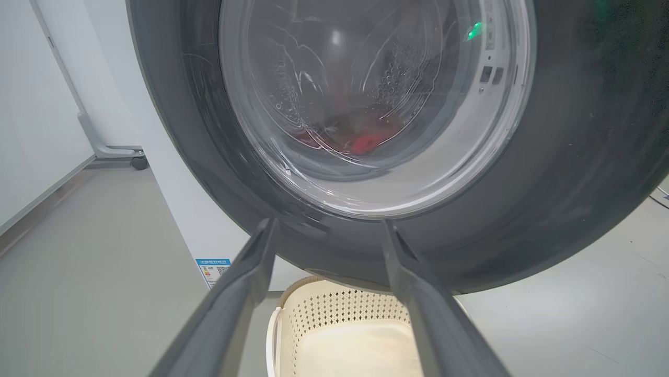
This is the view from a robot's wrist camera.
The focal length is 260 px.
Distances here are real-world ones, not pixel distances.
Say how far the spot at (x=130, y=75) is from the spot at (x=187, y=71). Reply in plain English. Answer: The real-world distance between the spot at (x=130, y=75) and the spot at (x=187, y=71) is approximately 3.3 inches.
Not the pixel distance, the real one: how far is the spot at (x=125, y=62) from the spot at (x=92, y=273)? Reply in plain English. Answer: The spot at (x=125, y=62) and the spot at (x=92, y=273) sit about 23.0 inches from each other.
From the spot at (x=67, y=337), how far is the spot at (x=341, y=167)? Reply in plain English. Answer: The distance of the spot at (x=67, y=337) from the spot at (x=341, y=167) is about 25.0 inches.
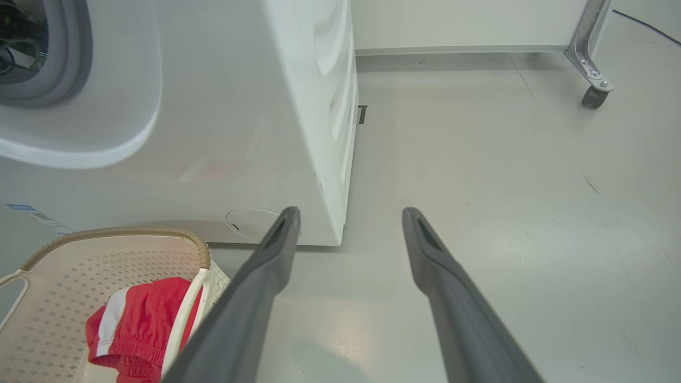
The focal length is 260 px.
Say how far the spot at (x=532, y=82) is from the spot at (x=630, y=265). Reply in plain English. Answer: The real-world distance between the spot at (x=532, y=82) and the spot at (x=630, y=265) is approximately 20.9 inches.
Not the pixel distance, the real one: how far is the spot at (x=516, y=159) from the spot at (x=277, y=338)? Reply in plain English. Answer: The spot at (x=516, y=159) and the spot at (x=277, y=338) sit about 21.9 inches from each other.
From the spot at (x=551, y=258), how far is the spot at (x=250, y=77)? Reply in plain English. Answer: The distance of the spot at (x=551, y=258) from the spot at (x=250, y=77) is about 18.9 inches.
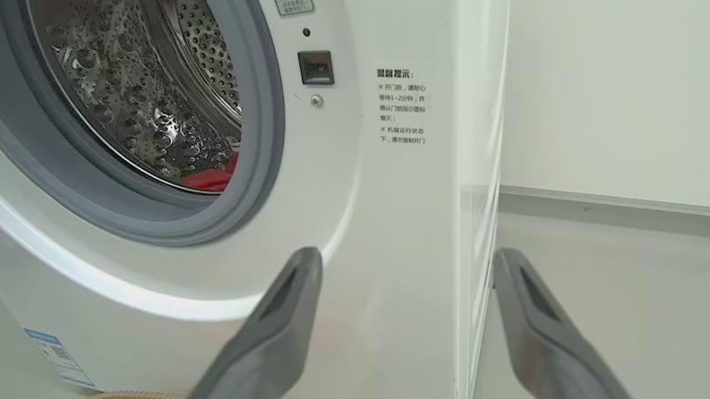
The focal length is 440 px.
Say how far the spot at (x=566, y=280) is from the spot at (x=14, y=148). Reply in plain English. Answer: The real-world distance between the spot at (x=566, y=280) and the spot at (x=14, y=148) is approximately 30.7 inches.
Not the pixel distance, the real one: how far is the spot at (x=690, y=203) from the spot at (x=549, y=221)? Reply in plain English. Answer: The spot at (x=690, y=203) and the spot at (x=549, y=221) sit about 10.0 inches from each other.
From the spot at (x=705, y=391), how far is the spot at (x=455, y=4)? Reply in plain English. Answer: The distance of the spot at (x=705, y=391) from the spot at (x=455, y=4) is about 24.2 inches.
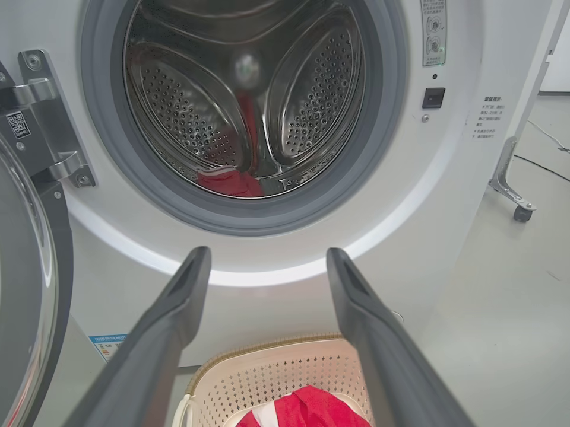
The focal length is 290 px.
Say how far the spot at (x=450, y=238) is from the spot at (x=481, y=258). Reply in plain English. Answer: The real-world distance between the spot at (x=450, y=238) and the spot at (x=481, y=258) is approximately 19.8 inches.
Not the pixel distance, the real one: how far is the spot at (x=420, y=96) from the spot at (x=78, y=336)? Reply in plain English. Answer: The spot at (x=420, y=96) and the spot at (x=78, y=336) sit about 28.8 inches from each other.
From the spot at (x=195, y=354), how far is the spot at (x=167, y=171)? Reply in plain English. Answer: The distance of the spot at (x=195, y=354) from the spot at (x=167, y=171) is about 12.2 inches.
